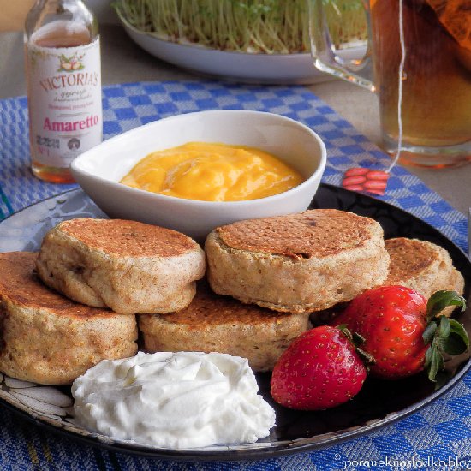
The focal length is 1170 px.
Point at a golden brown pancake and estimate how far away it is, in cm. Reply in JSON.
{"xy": [297, 259], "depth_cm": 42.6}
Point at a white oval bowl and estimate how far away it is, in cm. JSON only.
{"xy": [199, 128], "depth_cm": 53.5}
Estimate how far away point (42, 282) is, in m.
0.44
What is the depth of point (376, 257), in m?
0.44
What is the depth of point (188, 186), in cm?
48.4
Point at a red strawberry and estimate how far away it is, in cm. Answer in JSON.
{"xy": [318, 370], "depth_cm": 40.2}
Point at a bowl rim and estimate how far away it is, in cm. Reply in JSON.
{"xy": [204, 202], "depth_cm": 46.3}
